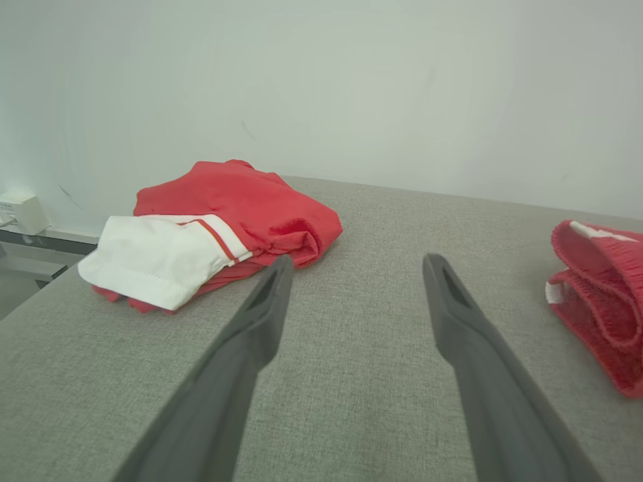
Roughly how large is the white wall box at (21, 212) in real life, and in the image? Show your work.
Actual size ≈ 11.1 cm
Endpoints: (11, 191), (32, 234)
Size in the image = √((32 - 11)² + (234 - 191)²) = 48 px
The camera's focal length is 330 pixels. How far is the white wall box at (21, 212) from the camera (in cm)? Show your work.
Distance = focal length · actual size / size in the image = 330 · 11.1 / 48 = 76.3 cm
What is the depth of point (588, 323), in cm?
22.6
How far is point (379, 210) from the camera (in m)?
0.372
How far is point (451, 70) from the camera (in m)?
0.510
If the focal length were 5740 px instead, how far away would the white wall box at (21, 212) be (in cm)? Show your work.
Distance = focal length · actual size / size in the image = 5740 · 11.1 / 48 = 1327.4 cm
